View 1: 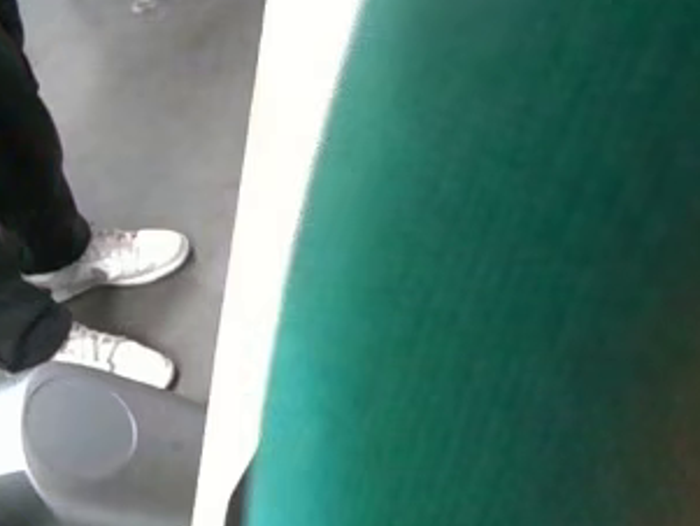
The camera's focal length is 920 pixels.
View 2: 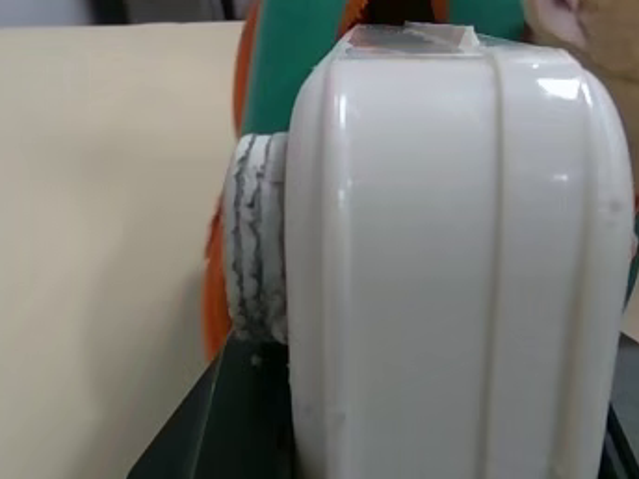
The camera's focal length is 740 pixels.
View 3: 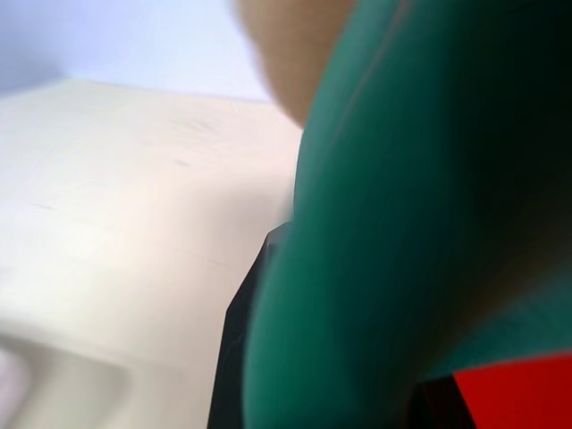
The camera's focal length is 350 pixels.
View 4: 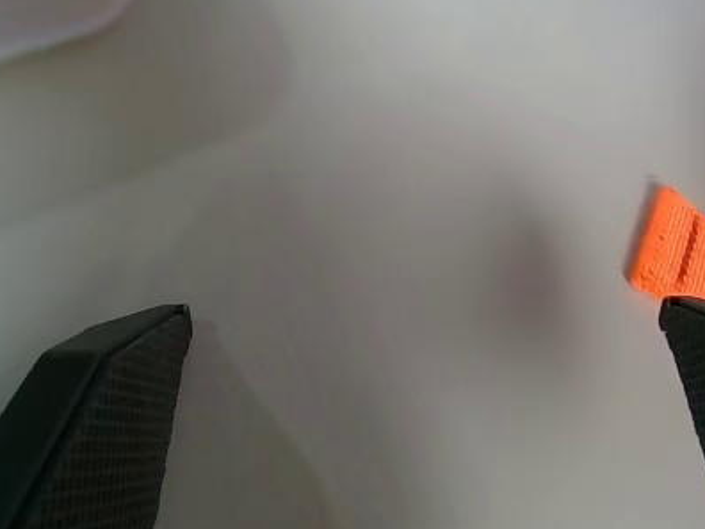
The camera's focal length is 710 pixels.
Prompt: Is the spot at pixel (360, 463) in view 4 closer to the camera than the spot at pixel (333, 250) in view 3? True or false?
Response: False.

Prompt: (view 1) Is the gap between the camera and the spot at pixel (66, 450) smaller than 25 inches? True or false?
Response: True.

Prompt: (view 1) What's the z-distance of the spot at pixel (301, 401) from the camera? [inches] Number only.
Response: 2.2

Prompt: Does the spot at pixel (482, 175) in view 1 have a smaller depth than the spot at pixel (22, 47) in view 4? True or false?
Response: True.

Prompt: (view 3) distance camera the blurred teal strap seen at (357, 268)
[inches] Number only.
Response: 2.6

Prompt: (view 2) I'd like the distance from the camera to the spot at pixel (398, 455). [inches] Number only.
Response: 2.3

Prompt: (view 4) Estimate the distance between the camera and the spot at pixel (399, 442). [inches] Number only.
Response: 4.2

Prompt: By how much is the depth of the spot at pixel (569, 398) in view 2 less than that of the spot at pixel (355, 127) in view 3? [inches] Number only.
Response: 0.9

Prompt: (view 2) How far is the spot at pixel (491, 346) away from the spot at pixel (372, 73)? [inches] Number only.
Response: 1.0

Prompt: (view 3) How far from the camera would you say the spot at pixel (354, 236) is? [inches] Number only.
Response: 2.8

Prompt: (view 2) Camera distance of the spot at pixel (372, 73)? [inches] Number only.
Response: 2.4

